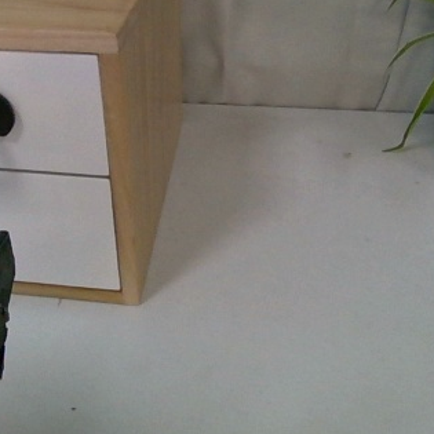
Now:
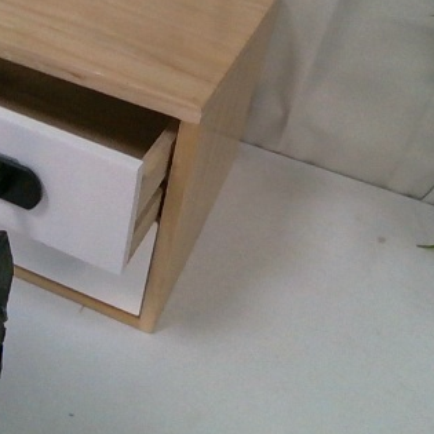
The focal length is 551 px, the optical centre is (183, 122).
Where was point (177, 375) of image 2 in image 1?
[176, 337]
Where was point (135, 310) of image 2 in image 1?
[115, 285]
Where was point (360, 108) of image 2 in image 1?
[290, 33]
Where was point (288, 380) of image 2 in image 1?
[292, 309]
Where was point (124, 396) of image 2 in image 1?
[126, 373]
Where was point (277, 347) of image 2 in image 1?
[272, 281]
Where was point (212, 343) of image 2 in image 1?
[205, 296]
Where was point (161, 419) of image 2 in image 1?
[171, 384]
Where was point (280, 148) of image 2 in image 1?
[225, 98]
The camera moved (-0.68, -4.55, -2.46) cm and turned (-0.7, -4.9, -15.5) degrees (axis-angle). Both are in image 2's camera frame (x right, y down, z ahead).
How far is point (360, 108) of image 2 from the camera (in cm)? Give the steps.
Same point in image 1: (290, 33)
Lens distortion: small
Corrected for the turn = (290, 33) rotated by (0.7, 4.9, 15.5) degrees = (361, 63)
Shift in y = 63 - 108 = -45 px
Pixels from centre = 63 - 122 = -59 px
Depth = (focal length · move down - pixels from centre · move ahead) / shift = (551 · (-4.55) - (-59) · (-2.46)) / (-45) = (-2507.05 - 145.14) / (-45) = -2652.19 / (-45) = 58.9 cm
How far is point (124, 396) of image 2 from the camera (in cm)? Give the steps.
Same point in image 1: (126, 373)
Lens distortion: small
Corrected for the turn = (126, 373) rotated by (0.7, 4.9, 15.5) degrees = (110, 345)
Shift in y = 345 - 396 = -51 px
Pixels from centre = 345 - 122 = 223 px
Depth = (focal length · move down - pixels from centre · move ahead) / shift = (551 · (-4.55) - 223 · (-2.46)) / (-51) = (-2507.05 - (-548.58)) / (-51) = -1958.47 / (-51) = 38.4 cm
